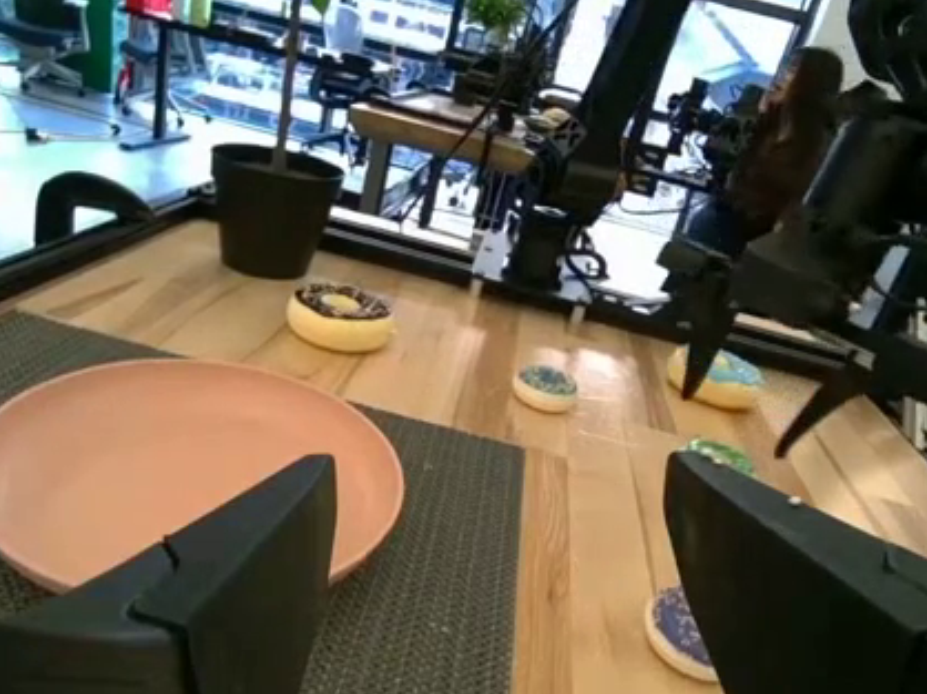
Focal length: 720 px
Q: Say whether the pink plate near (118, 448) is less than 10 cm from the pincer tips. Write 1 for yes and 0 for no.
A: 0
Q: For alignment with the white donut near (340, 315), what lateral step should the arm take? No need to be exact.
A: 9 cm to the left.
Q: What is the projected distance from the fingertips to the white donut near (340, 315) along the approach direction? No need to be exact.
A: Roughly 42 cm.
